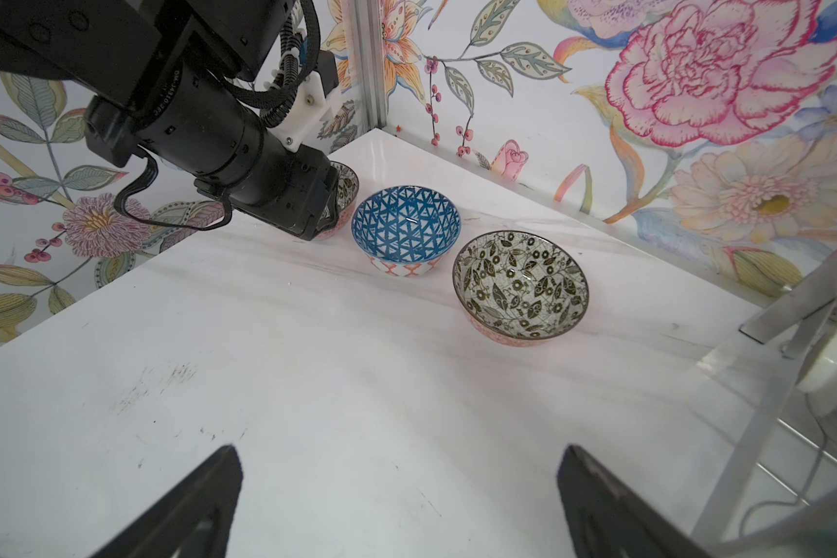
Q: Image-space vertical direction needed to move the blue bowl at (407, 225) onto the rack leg at (771, 404): up or down?
A: down
Q: if the gripper stays where it is, does the rack leg at (771, 404) have to go left to line up with it? (yes/no)
A: Yes
Q: which direction does the rack leg at (771, 404) need to be dragged to reach the blue bowl at (407, 225), right or left?
A: left
Q: Suppose the gripper extends 10 cm forward. Do the fingertips end up short of the point level with the blue bowl at (407, 225)? (yes/no)
A: Yes
